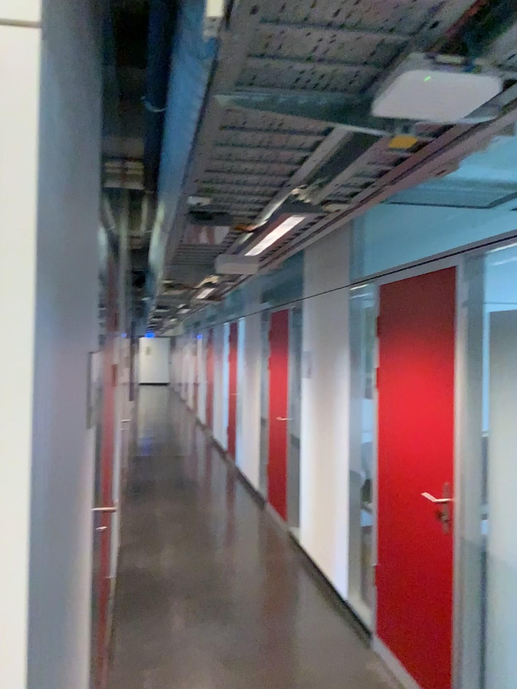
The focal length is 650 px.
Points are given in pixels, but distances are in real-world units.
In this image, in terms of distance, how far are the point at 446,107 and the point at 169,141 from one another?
1.59 meters

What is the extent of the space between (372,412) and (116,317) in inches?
62.6

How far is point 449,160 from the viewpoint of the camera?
2.08 m

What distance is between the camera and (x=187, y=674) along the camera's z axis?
3449mm

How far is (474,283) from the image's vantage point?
2790 millimetres

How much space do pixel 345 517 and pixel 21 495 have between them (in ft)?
11.9

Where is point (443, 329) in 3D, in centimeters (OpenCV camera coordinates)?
(84, -7, 296)

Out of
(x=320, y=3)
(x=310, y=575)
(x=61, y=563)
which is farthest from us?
(x=310, y=575)

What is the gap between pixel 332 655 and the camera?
3.71 metres

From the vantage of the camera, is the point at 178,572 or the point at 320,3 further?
the point at 178,572

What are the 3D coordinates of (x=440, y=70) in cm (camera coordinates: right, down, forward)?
(38, -57, 134)

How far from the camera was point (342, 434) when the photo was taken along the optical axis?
439 cm

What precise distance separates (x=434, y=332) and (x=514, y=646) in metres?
1.33

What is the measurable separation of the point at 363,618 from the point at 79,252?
3.33 m

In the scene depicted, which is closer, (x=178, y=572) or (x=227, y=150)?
(x=227, y=150)

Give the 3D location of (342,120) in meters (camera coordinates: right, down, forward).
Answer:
(0.21, -0.56, 1.63)

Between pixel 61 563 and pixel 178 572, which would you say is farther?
pixel 178 572

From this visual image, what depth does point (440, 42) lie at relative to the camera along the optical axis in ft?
4.60

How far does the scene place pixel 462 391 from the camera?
2.81 m

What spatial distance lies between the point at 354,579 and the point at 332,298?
1.86m

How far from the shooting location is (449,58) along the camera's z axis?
1385 mm

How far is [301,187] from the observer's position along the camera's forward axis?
2419mm

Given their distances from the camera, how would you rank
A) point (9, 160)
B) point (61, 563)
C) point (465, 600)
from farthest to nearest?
point (465, 600) > point (61, 563) > point (9, 160)
